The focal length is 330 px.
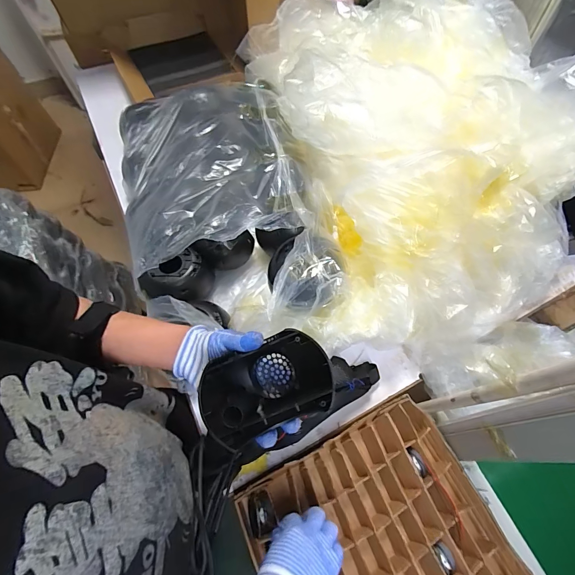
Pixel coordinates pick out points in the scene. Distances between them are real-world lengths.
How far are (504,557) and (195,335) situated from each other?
53.8 centimetres

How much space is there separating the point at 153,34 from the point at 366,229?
3.334 ft

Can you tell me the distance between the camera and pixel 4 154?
153.0 cm

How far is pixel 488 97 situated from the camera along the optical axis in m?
0.474

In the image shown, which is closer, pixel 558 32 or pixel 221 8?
pixel 558 32

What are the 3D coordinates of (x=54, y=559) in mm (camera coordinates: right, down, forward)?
(-141, 166, 223)

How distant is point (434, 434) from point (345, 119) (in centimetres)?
52.6

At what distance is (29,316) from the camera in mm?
357

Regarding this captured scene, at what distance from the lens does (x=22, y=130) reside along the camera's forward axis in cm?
150.0

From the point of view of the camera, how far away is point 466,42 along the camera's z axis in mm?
623

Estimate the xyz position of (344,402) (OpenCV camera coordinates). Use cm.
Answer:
(10.0, 19.3, 56.3)

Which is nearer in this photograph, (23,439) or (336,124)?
(23,439)

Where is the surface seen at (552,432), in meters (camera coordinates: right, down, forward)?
(0.244, 0.133, 0.291)

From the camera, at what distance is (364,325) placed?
0.534 meters

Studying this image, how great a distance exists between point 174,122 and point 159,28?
54.1 cm

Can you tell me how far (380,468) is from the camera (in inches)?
19.69

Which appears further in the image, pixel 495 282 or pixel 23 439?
pixel 495 282

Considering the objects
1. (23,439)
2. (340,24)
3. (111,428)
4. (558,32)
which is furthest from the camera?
(340,24)

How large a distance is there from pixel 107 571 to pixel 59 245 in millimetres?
1067

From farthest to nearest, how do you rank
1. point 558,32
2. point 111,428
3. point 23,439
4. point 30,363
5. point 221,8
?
point 221,8 → point 558,32 → point 111,428 → point 30,363 → point 23,439

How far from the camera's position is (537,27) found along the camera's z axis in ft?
2.147

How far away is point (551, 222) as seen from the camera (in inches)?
20.42

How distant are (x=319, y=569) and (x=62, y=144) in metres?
2.017
